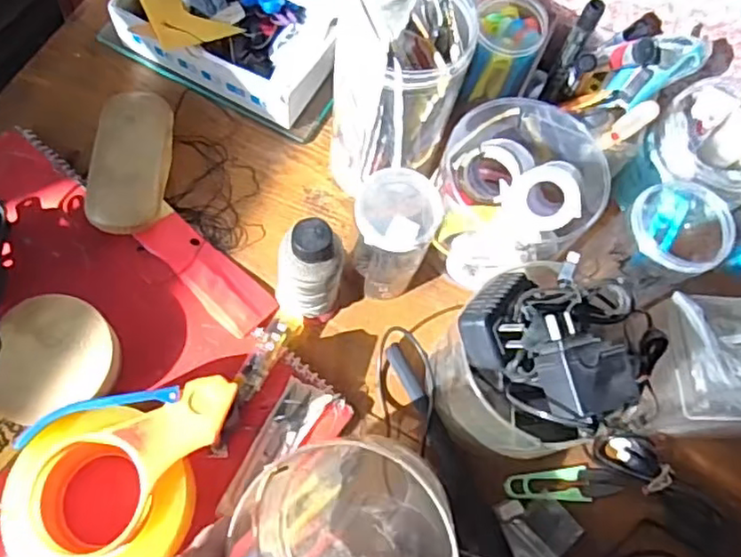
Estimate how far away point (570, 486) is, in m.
0.498
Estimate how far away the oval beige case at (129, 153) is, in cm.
58.2
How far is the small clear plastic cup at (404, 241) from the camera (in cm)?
51.3
